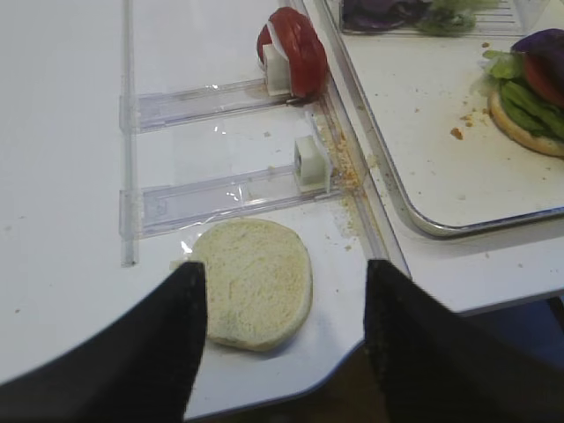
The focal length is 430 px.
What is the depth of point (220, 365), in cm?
26.3
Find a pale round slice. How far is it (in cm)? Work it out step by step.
Pixel: (256, 259)
Edge pixels: (241, 219), (270, 348)
Apparent span = sqrt((270 - 241)**2 + (348 - 219)**2) = 132 px
Actual span ~ 8.8 cm
Depth = focal length * actual span / apparent span = 430 * 8.8 / 132 = 28.7 cm
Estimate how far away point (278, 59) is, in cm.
34.4
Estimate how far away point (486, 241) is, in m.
0.301
